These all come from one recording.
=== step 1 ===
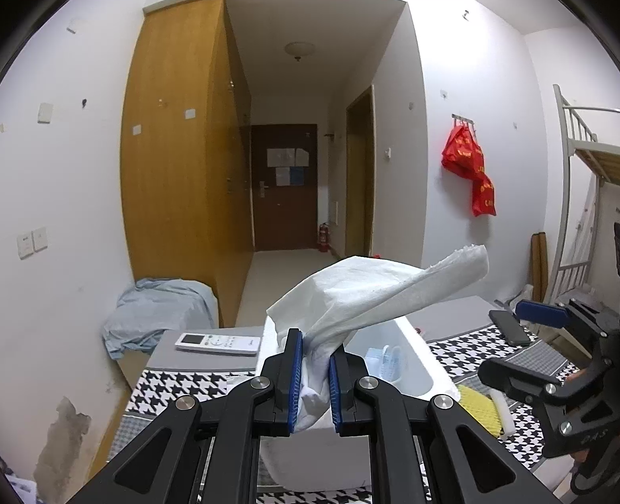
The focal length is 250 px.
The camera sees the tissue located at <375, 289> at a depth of 10 centimeters.
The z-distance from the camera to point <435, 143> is 124 centimeters.
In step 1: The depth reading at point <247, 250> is 300 centimeters.
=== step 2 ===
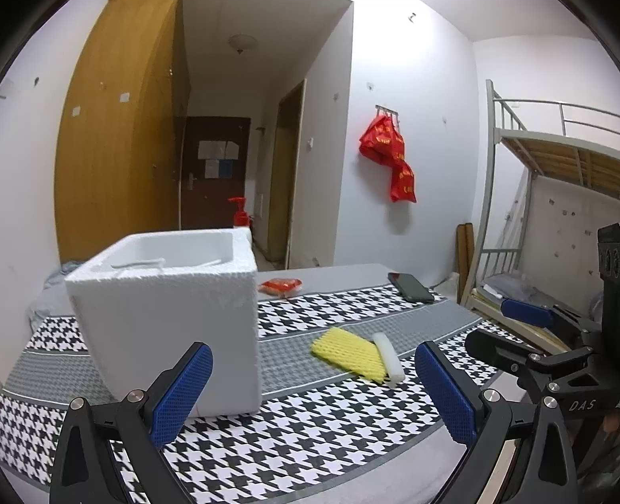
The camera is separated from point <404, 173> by 151 centimeters.
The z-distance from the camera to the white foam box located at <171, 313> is 16 centimeters.
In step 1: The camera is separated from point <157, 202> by 121 centimeters.
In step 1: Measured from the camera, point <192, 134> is 114 centimeters away.
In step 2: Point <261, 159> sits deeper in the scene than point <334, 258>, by 177 centimeters.
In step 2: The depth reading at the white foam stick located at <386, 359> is 29 centimeters.
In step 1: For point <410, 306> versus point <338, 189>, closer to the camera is point <410, 306>.
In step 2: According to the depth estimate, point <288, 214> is 283 centimeters from the camera.
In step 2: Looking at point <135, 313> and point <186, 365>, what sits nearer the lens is point <186, 365>.
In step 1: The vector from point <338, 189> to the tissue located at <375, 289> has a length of 326 centimeters.
